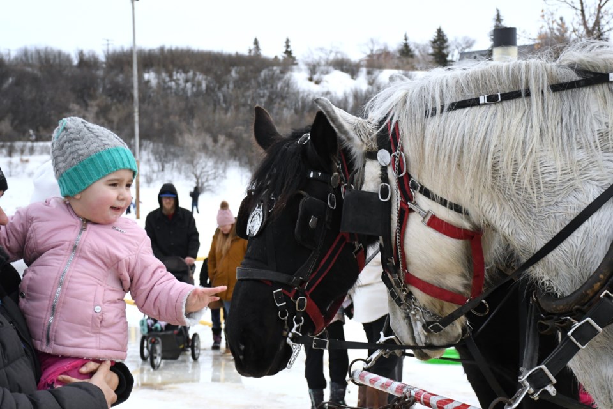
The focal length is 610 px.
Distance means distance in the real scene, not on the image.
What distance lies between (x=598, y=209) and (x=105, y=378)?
54.5 inches

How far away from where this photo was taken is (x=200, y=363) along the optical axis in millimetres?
6637

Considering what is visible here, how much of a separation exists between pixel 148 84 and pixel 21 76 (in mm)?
8128

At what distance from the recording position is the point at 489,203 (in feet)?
5.28

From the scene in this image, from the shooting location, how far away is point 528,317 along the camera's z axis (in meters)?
1.73

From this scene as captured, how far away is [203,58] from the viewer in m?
47.9

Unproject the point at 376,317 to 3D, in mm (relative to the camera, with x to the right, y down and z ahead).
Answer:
(447, 720, 3877)

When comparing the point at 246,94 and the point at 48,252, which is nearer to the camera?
the point at 48,252

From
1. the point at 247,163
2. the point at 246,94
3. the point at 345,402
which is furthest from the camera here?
the point at 246,94

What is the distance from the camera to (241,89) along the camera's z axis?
144 ft

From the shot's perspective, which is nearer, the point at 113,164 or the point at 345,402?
the point at 113,164

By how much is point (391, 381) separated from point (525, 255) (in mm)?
975

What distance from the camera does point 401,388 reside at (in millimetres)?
2271

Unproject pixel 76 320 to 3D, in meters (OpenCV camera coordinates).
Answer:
(-0.67, 0.34, 1.76)

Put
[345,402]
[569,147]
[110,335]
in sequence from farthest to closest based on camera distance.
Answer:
1. [345,402]
2. [110,335]
3. [569,147]

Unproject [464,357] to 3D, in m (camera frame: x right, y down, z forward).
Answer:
(0.59, 0.57, 2.28)

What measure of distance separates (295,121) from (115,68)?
1665cm

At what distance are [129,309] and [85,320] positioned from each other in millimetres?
7469

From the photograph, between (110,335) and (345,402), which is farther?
(345,402)

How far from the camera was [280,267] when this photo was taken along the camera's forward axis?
2.06m

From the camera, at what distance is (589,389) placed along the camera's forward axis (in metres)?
1.54

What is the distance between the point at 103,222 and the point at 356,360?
3.53 feet

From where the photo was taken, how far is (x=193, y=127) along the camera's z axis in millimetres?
37531
